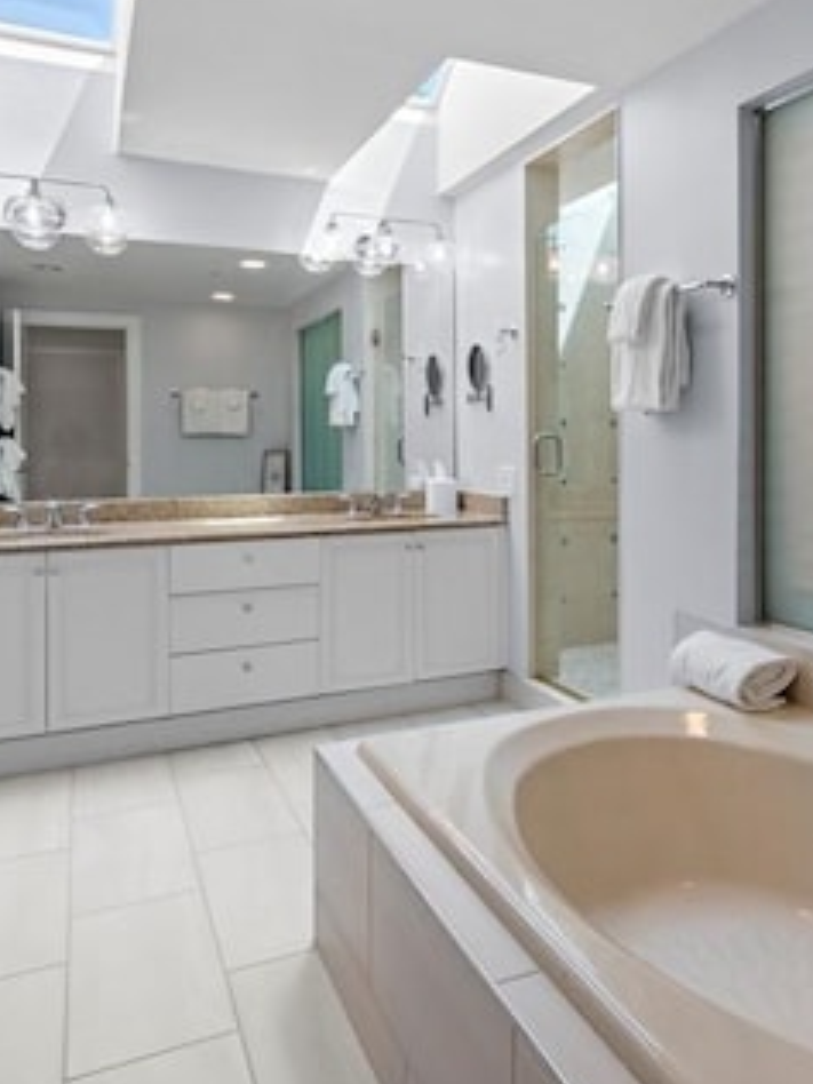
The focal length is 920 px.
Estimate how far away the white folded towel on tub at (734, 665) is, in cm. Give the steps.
Endpoints: (672, 648), (792, 690)
Actual size: about 30.6 cm
Size in pixels = sqrt((792 - 672)^2 + (690 - 648)^2) = 127 px
Depth = focal length * actual size / size in pixels = 920 * 30.6 / 127 = 221.7 cm
